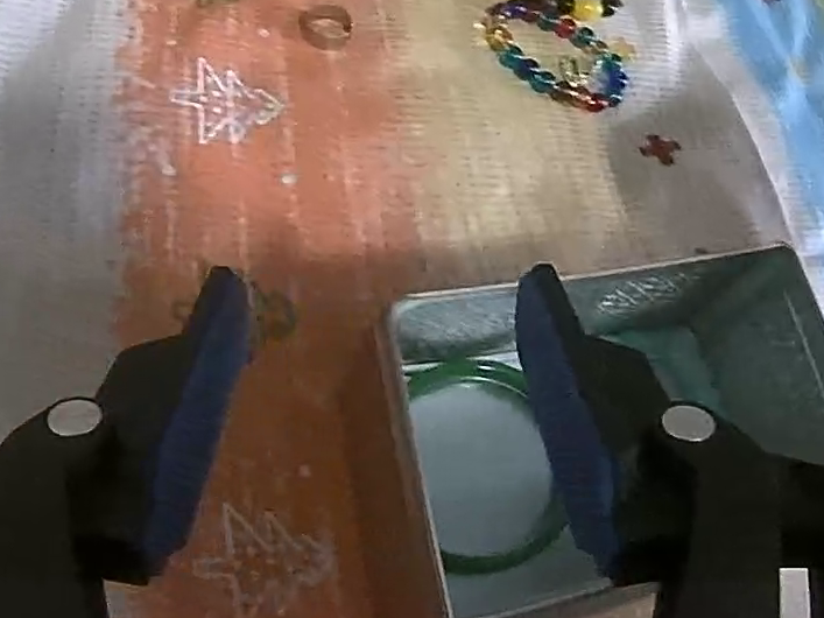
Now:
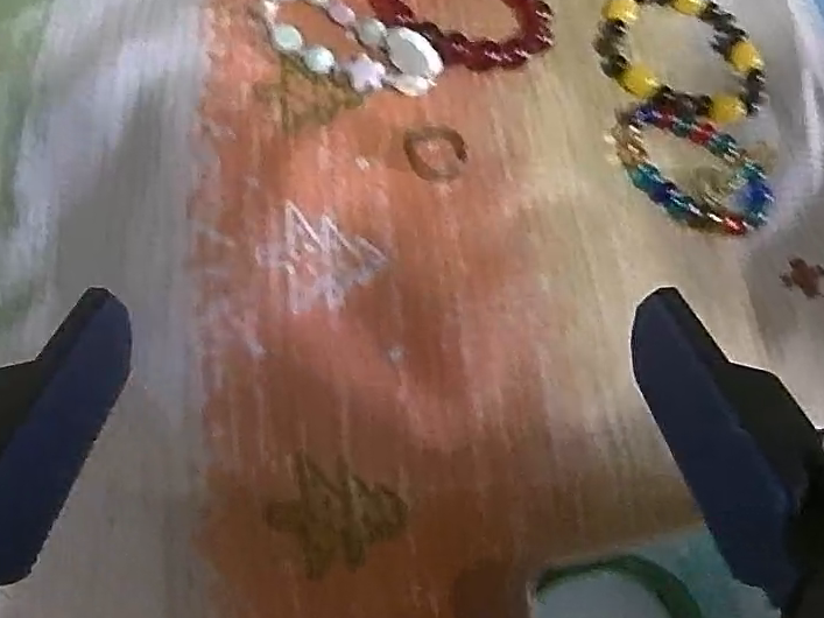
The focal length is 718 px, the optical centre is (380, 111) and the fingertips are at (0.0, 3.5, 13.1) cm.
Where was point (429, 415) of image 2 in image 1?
[316, 232]
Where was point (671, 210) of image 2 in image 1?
[534, 84]
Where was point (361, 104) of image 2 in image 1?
out of view
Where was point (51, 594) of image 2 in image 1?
out of view
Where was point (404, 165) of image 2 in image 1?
[298, 36]
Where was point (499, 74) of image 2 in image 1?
out of view
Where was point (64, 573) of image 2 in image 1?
out of view
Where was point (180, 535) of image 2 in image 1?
[97, 322]
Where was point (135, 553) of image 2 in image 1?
[58, 335]
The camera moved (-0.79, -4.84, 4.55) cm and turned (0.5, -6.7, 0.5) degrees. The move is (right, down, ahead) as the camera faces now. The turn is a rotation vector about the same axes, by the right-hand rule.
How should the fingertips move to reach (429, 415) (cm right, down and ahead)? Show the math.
In image 1: (316, 232)
Lens distortion: too large to triangulate
Depth ≈ 20.6 cm
Right of the camera ≈ 1.5 cm
Down from the camera ≈ 9.3 cm
From the fingertips = (right, down, depth) − fingertips = (1.5, 9.3, 20.6) − (0.0, 3.5, 13.1) = (1.5, 5.8, 7.5) cm
Between the fingers? no
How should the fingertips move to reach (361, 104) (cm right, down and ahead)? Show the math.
In image 1: out of view, so can't triangulate
Depth ≈ 26.8 cm
Right of the camera = (x − centre x) × depth / focal length = (361 − 380) × 26.8 / 718 = -0.7 cm
Down from the camera = (y − centre y) × depth / focal length = (104 − 111) × 26.8 / 718 = -0.3 cm
From the fingertips = (right, down, depth) − fingertips = (-0.7, -0.3, 26.8) − (0.0, 3.5, 13.1) = (-0.7, -3.8, 13.7) cm
Between the fingers? no
